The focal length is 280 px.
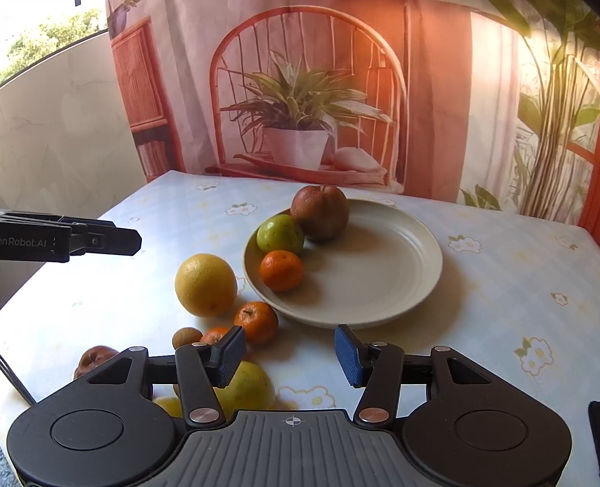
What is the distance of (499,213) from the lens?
1.205ft

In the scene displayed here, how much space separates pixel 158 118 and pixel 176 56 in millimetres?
180

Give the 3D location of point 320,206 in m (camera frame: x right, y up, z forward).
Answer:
(0.022, 0.039, 0.302)

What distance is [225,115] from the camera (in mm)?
579

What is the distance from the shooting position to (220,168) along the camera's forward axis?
0.678 m

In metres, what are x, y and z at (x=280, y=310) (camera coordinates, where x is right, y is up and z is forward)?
(-0.015, -0.052, 0.219)

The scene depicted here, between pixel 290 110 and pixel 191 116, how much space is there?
0.853ft

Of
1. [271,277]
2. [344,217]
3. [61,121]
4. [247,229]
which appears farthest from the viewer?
[61,121]

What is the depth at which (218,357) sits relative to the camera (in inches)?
3.67

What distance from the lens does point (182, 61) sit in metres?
0.517

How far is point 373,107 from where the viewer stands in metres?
0.455

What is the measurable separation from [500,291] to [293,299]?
0.214 meters

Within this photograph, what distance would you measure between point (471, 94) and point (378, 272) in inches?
14.28

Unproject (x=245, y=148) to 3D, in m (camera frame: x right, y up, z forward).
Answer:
(-0.122, 0.214, 0.620)

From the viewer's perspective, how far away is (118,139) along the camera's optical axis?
0.831m

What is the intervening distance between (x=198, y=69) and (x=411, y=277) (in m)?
0.587

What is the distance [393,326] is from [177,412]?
178mm

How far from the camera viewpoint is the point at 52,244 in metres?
0.107

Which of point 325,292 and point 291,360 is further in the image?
point 325,292

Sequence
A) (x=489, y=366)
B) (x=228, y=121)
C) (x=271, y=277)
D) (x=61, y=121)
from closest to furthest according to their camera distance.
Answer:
1. (x=489, y=366)
2. (x=271, y=277)
3. (x=228, y=121)
4. (x=61, y=121)

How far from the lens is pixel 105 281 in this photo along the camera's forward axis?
1.013ft

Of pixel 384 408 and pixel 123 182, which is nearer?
pixel 384 408
